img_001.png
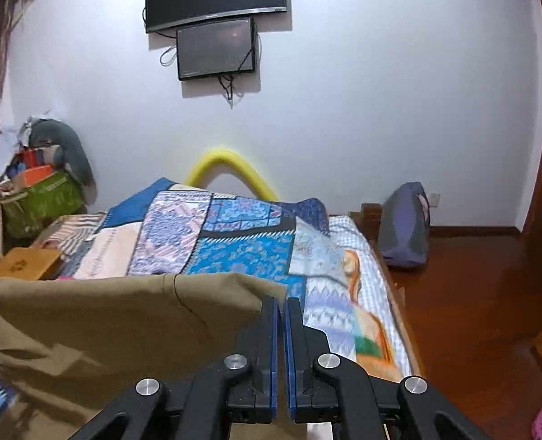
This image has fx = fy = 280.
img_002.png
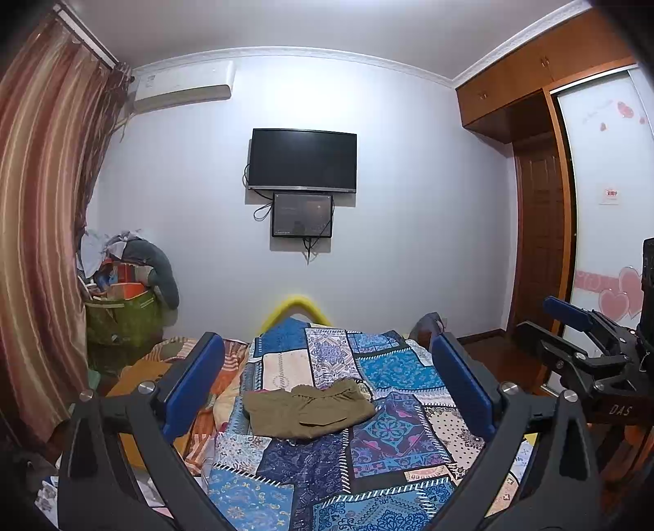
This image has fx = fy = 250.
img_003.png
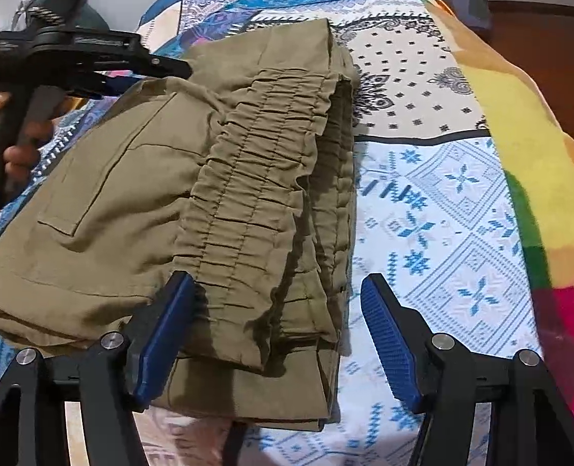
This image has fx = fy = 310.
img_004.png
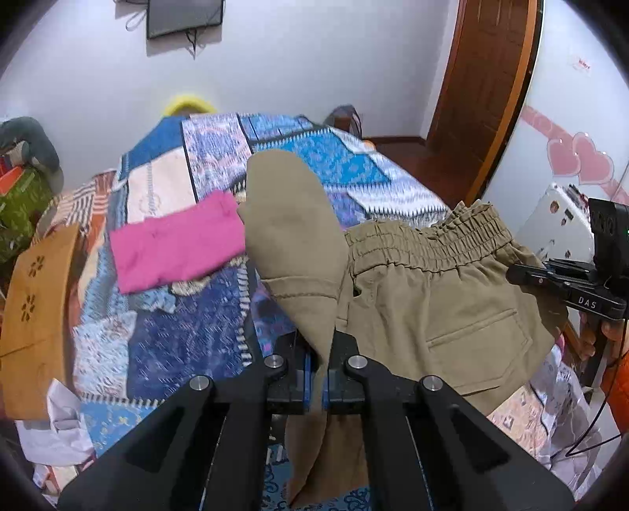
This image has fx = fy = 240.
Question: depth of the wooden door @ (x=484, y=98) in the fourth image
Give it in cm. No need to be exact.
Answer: 129

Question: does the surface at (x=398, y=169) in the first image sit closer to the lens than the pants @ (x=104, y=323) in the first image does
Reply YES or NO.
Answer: NO

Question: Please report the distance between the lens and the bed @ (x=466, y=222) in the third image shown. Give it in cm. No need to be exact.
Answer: 15

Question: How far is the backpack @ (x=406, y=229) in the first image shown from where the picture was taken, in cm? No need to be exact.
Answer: 128

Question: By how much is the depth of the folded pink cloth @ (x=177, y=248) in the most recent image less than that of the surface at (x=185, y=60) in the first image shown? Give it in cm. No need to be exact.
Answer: 80

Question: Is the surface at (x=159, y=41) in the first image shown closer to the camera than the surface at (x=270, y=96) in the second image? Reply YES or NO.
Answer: YES

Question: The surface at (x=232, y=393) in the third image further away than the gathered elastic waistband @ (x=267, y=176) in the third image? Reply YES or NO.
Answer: NO

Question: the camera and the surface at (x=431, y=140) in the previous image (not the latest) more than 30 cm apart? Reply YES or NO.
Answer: NO

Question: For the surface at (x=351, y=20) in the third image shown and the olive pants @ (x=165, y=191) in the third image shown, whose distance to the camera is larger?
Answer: surface at (x=351, y=20) in the third image shown

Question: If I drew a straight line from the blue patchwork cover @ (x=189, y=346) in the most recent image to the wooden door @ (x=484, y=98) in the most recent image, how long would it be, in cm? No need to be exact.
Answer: 229

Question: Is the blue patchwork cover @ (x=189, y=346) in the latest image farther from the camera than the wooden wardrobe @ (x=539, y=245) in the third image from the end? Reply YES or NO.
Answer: NO

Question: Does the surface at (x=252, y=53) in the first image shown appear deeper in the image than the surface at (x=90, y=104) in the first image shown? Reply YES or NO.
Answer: NO

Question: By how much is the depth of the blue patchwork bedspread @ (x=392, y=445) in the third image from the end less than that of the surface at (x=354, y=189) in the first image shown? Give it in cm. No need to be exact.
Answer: 110

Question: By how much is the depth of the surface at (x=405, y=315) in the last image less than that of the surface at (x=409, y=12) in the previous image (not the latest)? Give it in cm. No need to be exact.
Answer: 13

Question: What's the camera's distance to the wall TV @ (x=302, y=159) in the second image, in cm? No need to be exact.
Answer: 154

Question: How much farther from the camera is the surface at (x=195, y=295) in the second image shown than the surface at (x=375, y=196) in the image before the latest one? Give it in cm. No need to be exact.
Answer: 140

